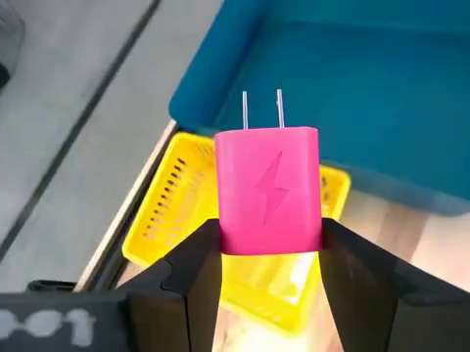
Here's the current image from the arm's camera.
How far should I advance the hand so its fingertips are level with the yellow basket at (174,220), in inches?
6 in
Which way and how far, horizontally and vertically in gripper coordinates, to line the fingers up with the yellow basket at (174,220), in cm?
7 cm left / 8 cm down
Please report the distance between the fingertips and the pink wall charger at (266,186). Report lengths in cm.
2 cm
